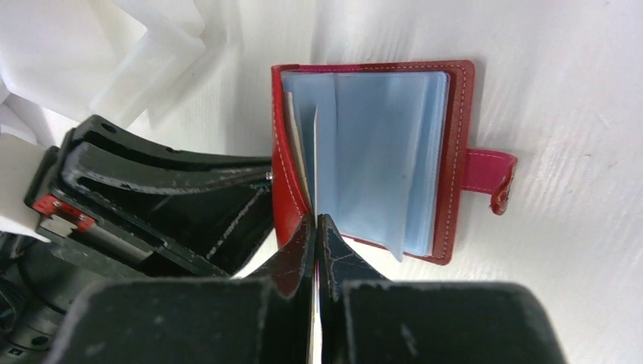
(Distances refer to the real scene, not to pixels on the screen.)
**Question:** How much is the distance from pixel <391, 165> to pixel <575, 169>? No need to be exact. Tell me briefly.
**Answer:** Roughly 82 millimeters in a straight line.

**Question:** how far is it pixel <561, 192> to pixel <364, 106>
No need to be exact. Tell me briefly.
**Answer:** Somewhere around 101 millimeters.

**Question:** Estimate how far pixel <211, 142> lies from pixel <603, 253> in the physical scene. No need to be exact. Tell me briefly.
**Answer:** roughly 243 millimeters

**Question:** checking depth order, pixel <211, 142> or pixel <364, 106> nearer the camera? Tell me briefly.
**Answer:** Pixel <364, 106>, it seems.

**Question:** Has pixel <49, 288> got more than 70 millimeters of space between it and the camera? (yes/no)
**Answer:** yes

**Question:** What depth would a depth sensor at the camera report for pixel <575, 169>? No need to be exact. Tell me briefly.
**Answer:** Approximately 146 millimeters.

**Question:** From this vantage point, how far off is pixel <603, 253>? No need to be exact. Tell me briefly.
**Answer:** 149 millimeters, roughly.

